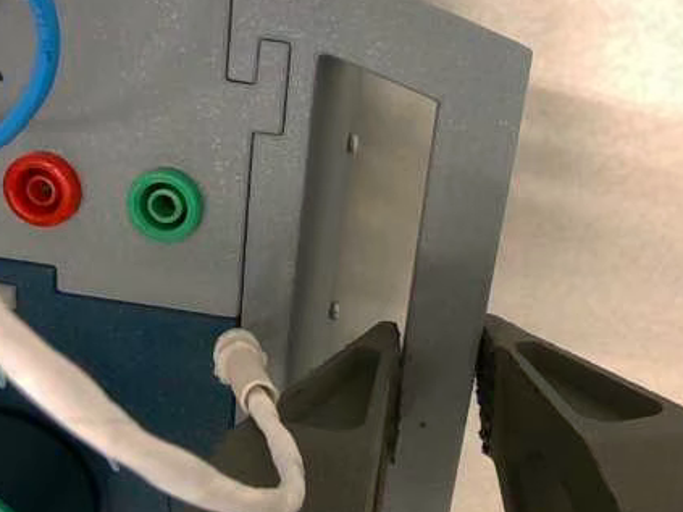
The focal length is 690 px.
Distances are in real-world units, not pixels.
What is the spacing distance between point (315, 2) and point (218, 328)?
0.218ft

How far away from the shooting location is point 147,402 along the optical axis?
15.0 cm

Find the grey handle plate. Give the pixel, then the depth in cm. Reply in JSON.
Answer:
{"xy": [464, 157], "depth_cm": 12.4}

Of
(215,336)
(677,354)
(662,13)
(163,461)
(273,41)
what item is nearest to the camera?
(163,461)

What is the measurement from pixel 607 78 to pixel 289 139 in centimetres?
11.3

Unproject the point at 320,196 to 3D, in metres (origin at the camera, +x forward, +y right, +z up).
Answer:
(0.138, -0.004, 0.012)

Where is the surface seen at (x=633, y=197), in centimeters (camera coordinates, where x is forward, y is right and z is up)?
(20.2, 8.9, 1.8)

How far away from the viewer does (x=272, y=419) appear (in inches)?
3.50

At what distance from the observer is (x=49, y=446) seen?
0.496 ft

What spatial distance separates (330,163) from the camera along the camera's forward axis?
140 mm

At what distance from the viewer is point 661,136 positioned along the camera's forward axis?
195mm

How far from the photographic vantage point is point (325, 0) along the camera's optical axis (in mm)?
117

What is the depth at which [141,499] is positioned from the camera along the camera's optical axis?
0.158m

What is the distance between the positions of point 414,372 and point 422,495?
3.0 cm

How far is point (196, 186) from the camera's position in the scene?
13.2 centimetres

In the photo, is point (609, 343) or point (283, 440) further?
point (609, 343)

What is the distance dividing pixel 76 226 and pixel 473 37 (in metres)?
0.084

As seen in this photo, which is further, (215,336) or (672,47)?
(672,47)
